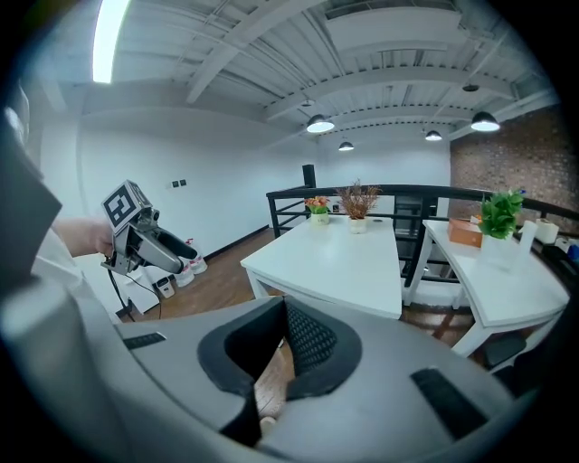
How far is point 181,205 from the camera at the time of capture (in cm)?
190.2

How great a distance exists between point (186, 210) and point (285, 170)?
2948 millimetres

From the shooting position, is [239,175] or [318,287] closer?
[318,287]

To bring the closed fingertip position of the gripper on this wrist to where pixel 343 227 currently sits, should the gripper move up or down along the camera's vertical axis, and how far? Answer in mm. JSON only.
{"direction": "up", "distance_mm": 65}

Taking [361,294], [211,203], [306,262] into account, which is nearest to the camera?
[361,294]

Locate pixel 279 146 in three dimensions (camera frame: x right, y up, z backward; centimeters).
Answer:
(-23.5, 239.8, -360.5)

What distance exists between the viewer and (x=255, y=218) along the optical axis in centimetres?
325.8

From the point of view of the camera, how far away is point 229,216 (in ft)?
8.781

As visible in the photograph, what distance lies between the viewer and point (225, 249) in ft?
8.716

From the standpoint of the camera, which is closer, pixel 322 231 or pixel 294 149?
pixel 322 231

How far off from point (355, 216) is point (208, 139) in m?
2.810

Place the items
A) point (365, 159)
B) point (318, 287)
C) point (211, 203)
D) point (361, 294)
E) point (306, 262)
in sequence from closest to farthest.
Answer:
point (361, 294) → point (318, 287) → point (306, 262) → point (211, 203) → point (365, 159)

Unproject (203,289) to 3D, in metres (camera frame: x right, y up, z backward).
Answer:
(-1.120, -0.808, -1.561)

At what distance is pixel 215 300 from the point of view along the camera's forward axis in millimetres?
1366

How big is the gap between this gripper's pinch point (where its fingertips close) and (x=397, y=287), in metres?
0.408

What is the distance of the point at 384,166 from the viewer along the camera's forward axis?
4335mm

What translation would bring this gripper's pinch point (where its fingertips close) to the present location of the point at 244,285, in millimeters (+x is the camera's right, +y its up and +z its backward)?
(-526, -651, -1492)

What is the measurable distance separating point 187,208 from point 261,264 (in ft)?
7.151

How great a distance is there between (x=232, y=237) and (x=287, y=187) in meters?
2.299

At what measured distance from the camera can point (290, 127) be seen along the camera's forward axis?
392.6 cm

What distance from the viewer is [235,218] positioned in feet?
9.195

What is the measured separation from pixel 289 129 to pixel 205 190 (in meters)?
3.395

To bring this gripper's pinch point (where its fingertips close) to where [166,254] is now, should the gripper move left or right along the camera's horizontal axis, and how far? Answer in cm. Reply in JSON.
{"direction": "left", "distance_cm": 18.3}

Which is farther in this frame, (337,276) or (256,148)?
(256,148)

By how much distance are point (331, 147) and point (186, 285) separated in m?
6.571

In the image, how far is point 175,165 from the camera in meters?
1.729

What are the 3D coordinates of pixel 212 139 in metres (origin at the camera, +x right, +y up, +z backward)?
(-1.426, 1.707, -2.125)
